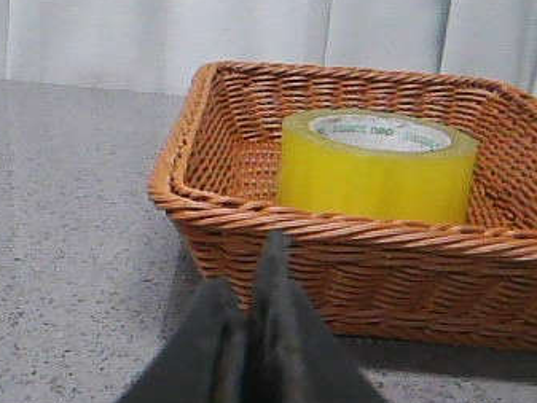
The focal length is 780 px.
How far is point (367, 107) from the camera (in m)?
0.613
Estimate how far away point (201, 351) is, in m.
0.094
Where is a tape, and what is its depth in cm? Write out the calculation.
Position in the image: (368, 163)
Endpoints: (282, 155), (473, 175)
Apparent size = sqrt((473 - 282)^2 + (175 - 155)^2) = 192 px
True size ≈ 10.4 cm
Depth = focal length * true size / apparent size = 780 * 10.4 / 192 = 42.2 cm
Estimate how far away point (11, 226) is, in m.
0.437
